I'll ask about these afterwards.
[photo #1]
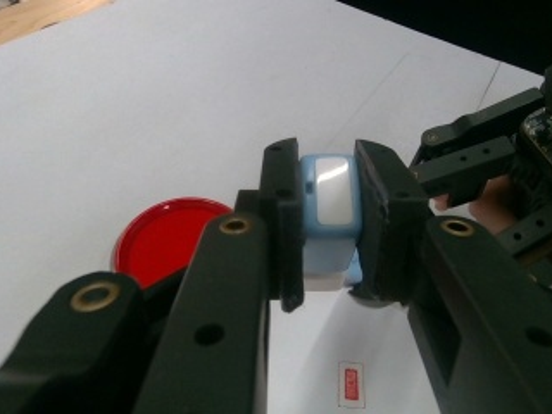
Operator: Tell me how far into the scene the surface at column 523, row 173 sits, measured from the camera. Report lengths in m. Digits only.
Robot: 0.153
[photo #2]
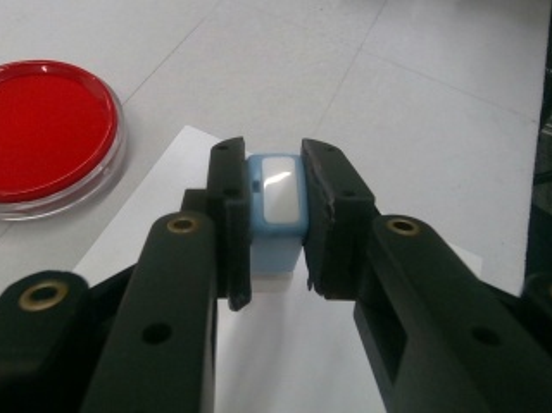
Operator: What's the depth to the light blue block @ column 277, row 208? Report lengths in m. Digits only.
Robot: 0.100
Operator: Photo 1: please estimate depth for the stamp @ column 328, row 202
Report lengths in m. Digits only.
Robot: 0.101
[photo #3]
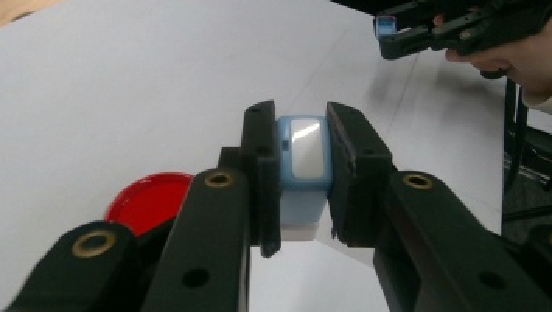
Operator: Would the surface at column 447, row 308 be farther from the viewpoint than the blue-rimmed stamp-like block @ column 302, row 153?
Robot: no
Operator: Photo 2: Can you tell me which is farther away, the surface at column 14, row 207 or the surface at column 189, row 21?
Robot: surface at column 189, row 21
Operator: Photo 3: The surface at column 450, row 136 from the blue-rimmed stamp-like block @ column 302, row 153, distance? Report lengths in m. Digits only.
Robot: 0.278
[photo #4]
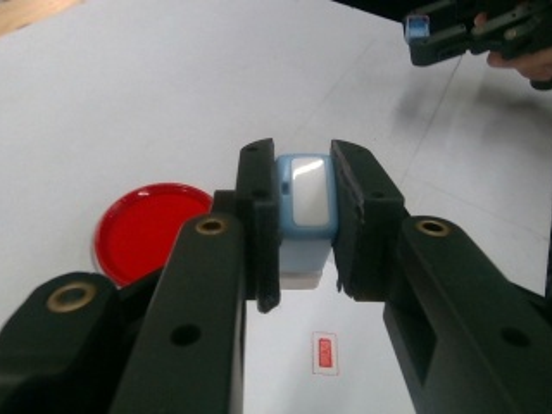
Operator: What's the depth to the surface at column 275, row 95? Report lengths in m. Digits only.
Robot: 0.337
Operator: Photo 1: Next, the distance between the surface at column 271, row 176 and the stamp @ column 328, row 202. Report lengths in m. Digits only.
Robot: 0.018
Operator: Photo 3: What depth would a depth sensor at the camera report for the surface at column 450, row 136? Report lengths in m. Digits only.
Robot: 0.328
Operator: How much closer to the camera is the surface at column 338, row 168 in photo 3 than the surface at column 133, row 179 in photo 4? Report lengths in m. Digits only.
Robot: 0.162
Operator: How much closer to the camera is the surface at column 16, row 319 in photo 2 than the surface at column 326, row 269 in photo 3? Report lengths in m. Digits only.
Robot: 0.168
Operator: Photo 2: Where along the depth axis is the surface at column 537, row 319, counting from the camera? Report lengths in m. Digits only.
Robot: 0.065
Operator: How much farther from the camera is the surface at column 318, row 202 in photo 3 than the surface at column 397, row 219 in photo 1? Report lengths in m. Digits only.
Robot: 0.022
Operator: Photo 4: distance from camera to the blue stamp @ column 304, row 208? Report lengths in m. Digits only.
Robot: 0.101
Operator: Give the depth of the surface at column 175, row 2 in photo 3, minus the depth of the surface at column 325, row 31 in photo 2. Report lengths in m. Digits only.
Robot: 0.192
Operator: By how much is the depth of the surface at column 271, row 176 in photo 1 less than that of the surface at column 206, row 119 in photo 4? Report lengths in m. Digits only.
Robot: 0.211
